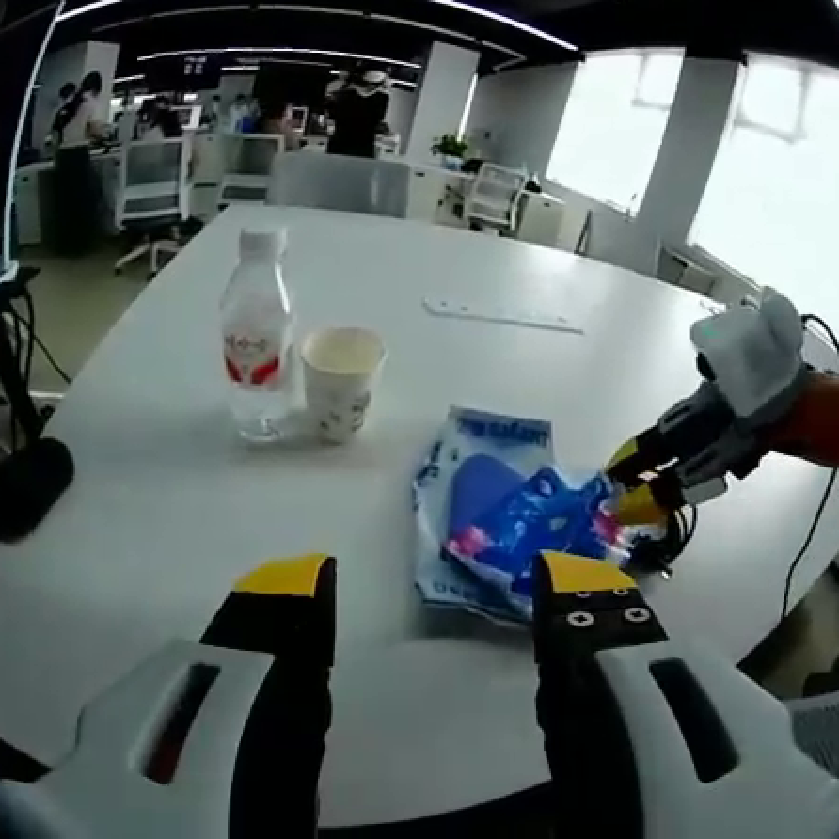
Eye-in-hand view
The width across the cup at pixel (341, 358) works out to 5.4 centimetres.
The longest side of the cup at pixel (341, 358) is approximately 9.6 centimetres.
